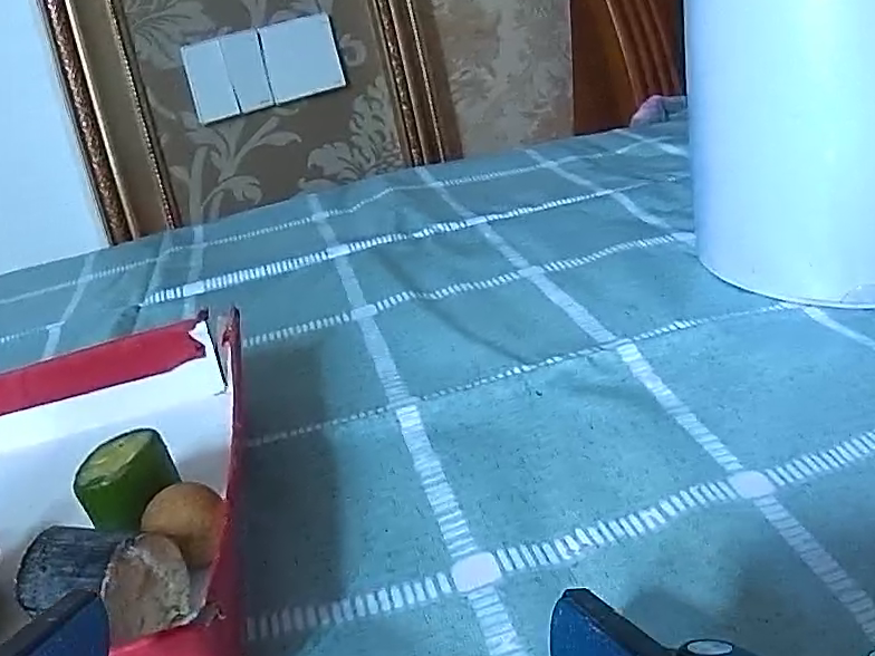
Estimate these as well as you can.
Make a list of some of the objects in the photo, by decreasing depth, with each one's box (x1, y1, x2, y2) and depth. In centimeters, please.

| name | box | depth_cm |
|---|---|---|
| white wall switch | [259, 13, 346, 104] | 86.9 |
| white wall switch | [181, 38, 242, 123] | 85.0 |
| white wall switch | [219, 29, 275, 113] | 84.7 |
| green cucumber piece | [74, 428, 180, 532] | 24.7 |
| brown round fruit | [141, 482, 225, 570] | 23.8 |

